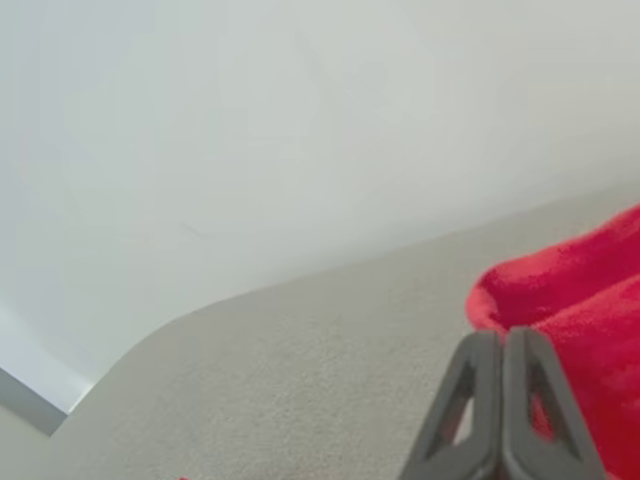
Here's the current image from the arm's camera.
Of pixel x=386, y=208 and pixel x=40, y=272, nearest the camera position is pixel x=386, y=208.
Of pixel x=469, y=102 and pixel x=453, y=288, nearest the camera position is pixel x=453, y=288.
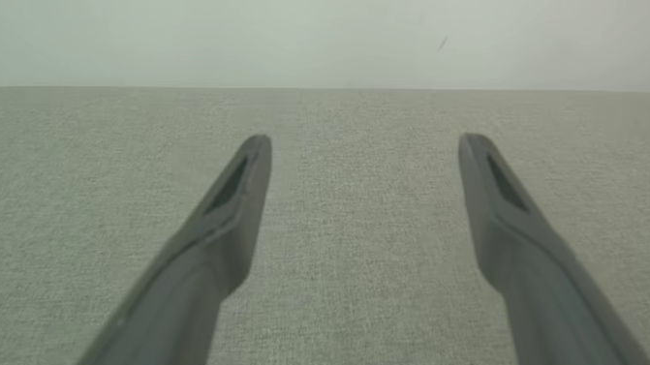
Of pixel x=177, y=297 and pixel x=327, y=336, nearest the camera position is pixel x=177, y=297.
